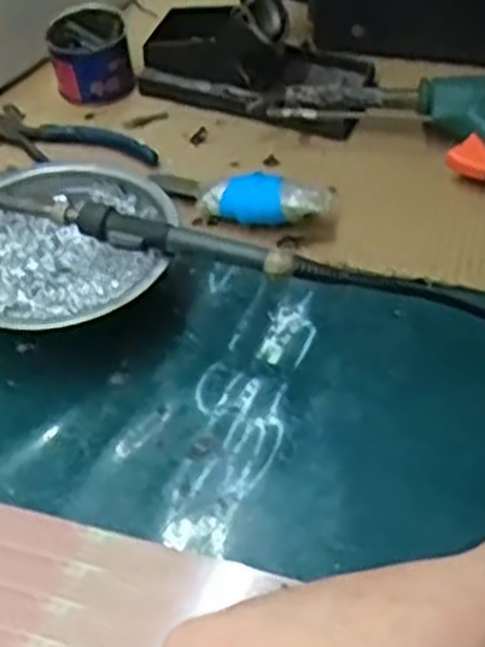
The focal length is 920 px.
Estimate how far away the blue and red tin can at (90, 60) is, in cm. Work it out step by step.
Endpoints: (90, 3), (90, 104)
True size: about 6.7 cm
Apparent size = 104 - 3 = 101 px
Depth = focal length * true size / apparent size = 920 * 6.7 / 101 = 61.0 cm
